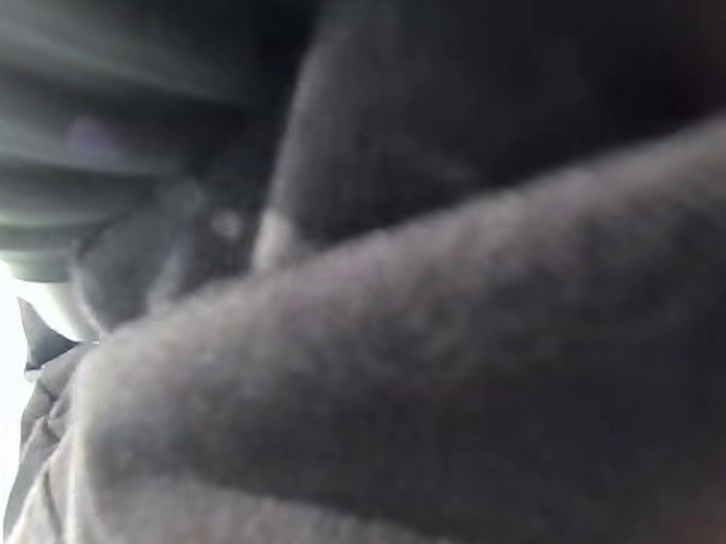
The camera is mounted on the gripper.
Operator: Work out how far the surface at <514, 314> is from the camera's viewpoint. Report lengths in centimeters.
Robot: roughly 6.3 centimeters
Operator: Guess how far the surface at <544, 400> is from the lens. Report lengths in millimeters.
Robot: roughly 59 millimeters
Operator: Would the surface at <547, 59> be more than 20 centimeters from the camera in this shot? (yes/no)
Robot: no
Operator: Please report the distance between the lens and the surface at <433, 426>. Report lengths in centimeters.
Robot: roughly 6.4 centimeters
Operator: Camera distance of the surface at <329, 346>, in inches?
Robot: roughly 2.8 inches
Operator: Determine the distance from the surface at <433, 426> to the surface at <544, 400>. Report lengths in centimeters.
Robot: roughly 1.5 centimeters
